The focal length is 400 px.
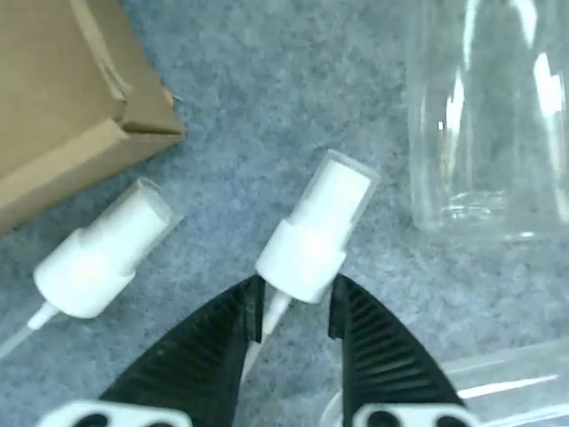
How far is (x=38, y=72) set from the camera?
0.120 metres

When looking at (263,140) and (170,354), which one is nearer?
(170,354)

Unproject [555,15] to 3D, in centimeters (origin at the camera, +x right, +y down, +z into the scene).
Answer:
(7.1, -5.4, 10.9)

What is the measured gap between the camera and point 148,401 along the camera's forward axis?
0.079 metres

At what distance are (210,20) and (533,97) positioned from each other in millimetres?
94

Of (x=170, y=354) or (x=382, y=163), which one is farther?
(x=382, y=163)

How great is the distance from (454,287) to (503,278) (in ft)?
0.048

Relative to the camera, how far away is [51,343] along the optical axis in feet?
0.447

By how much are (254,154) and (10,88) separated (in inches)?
3.03

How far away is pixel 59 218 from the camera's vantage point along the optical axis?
0.128 m

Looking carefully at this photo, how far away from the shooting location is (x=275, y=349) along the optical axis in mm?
131

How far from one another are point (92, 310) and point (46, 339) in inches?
1.49

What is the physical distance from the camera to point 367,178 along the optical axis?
107 millimetres

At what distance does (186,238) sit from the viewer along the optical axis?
12.7 cm

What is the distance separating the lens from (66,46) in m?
0.117

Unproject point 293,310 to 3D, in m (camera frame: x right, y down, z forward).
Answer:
(0.000, 0.031, 0.129)

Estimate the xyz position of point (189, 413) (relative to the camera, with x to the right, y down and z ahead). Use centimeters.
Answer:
(-2.0, 3.8, 7.7)

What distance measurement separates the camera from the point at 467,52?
0.110 m

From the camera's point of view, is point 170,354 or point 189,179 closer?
point 170,354

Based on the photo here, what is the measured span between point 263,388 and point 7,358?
9.0cm

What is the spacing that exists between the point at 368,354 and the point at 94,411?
57 millimetres
